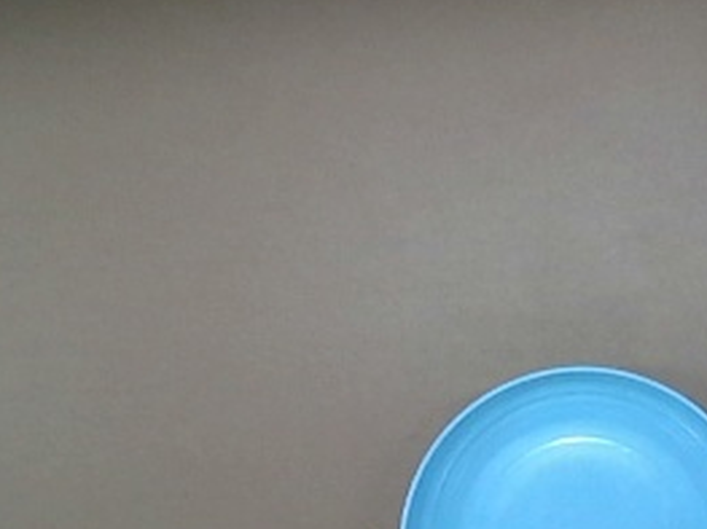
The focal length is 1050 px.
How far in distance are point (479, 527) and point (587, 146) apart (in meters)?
0.223

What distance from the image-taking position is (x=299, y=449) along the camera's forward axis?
603mm

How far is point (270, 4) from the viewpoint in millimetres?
636

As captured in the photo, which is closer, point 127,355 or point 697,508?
point 697,508

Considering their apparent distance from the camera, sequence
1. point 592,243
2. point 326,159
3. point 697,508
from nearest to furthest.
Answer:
point 697,508 < point 592,243 < point 326,159

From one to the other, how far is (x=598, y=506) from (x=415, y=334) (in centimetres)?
14.1

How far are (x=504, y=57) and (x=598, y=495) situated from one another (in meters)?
0.255

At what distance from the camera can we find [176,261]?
632 millimetres

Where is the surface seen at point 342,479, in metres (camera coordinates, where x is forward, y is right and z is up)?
(0.596, -0.005, -0.122)

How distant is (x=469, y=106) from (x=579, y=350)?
154 mm

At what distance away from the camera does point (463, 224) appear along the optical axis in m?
0.596

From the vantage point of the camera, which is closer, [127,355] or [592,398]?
[592,398]

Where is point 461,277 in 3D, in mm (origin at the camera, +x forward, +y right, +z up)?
(593, 62, -8)

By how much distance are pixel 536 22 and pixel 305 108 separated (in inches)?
5.62

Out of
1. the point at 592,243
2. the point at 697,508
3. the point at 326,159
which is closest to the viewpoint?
the point at 697,508

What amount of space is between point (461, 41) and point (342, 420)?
8.98 inches

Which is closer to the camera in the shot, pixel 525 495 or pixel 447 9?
pixel 525 495

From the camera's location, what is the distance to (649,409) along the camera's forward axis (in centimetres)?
54.8

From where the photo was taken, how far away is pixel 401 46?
2.019ft

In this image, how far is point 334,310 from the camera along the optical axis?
60.7 centimetres

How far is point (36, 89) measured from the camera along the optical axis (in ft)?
2.175

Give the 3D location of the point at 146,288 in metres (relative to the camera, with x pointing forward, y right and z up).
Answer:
(0.634, -0.117, -0.015)

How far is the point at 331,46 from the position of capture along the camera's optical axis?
625mm
